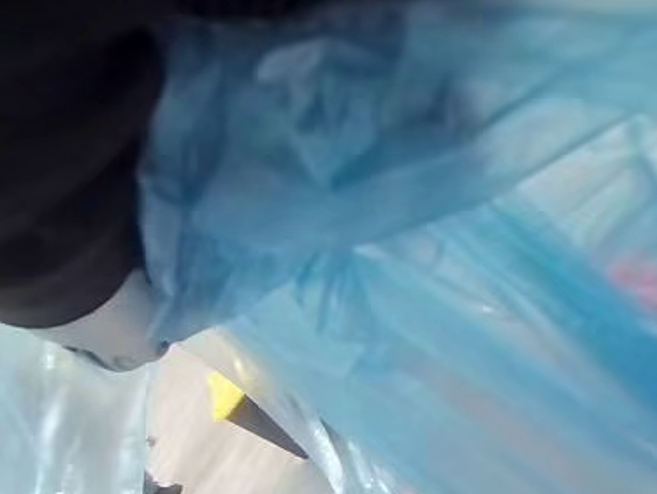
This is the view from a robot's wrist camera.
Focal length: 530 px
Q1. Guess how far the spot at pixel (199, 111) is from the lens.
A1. About 8.7 cm from the camera.

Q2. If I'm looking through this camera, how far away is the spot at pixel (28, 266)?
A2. Estimated at 7.1 cm.

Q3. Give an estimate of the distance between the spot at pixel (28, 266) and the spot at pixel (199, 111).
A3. They're about 3.6 cm apart.

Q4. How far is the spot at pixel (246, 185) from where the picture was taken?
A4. I'd say 10.5 cm.

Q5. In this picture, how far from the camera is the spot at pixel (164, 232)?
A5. That's 11.0 cm.

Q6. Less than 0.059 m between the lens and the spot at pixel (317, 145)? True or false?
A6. False.

